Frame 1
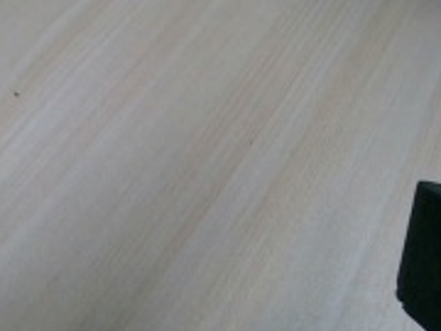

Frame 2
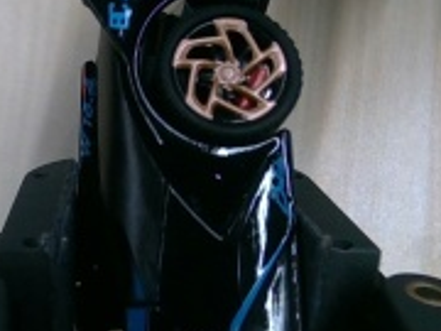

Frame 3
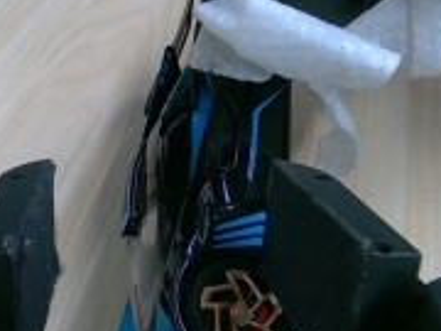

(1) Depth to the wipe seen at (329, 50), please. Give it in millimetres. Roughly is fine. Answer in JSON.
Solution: {"answer_mm": 125}
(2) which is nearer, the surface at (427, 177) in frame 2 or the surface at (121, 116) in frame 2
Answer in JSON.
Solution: {"answer": "surface at (121, 116) in frame 2"}
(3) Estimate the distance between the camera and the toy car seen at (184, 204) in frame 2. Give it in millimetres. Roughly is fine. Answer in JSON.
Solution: {"answer_mm": 77}
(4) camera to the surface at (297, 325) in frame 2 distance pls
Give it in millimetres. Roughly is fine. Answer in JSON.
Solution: {"answer_mm": 77}
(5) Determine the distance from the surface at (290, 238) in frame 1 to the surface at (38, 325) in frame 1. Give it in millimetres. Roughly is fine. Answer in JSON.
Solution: {"answer_mm": 70}
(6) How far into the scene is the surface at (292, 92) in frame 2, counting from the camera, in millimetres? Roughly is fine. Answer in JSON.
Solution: {"answer_mm": 75}
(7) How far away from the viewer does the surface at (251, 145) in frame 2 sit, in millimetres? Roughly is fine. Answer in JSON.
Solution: {"answer_mm": 76}
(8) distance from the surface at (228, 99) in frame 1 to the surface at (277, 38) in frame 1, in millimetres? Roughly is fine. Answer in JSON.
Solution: {"answer_mm": 35}
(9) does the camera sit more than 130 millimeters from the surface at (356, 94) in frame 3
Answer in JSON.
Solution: {"answer": true}
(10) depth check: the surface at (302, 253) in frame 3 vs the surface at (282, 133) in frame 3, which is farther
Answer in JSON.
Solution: {"answer": "surface at (282, 133) in frame 3"}
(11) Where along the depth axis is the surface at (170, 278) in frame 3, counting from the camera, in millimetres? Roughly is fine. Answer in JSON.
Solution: {"answer_mm": 106}
